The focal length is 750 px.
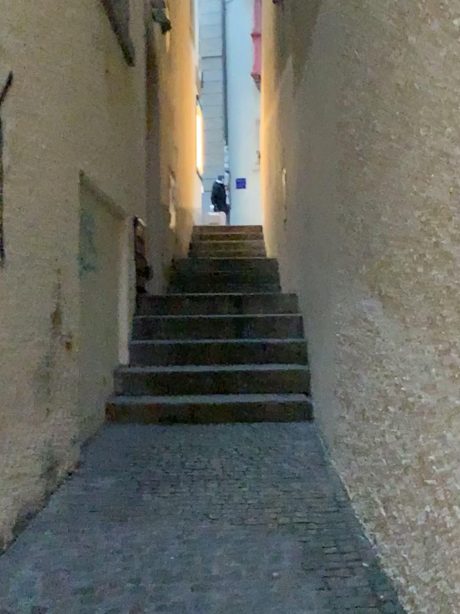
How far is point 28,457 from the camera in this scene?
10.1 ft

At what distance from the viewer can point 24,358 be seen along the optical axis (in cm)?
311

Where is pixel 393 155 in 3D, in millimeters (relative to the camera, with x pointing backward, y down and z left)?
(-2117, -430, -464)

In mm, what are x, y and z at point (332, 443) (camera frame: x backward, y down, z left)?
(-3704, 673, -509)

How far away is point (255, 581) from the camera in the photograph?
2.31 m

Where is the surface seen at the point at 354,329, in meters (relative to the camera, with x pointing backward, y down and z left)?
(-2.81, 0.08, -0.47)

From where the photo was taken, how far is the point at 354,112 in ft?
9.11

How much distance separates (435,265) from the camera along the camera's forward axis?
1.68 metres

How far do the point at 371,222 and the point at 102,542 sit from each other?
146 centimetres

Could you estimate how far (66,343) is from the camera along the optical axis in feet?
12.8

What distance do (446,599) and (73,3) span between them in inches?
135

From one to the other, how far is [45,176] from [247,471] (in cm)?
166

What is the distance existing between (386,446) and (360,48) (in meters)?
1.36

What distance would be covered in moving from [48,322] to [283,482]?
4.32 ft

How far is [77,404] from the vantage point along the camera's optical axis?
421 cm

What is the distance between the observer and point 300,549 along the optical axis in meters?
2.56

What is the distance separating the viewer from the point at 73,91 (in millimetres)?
3961

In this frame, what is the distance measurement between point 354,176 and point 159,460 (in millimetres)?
1891
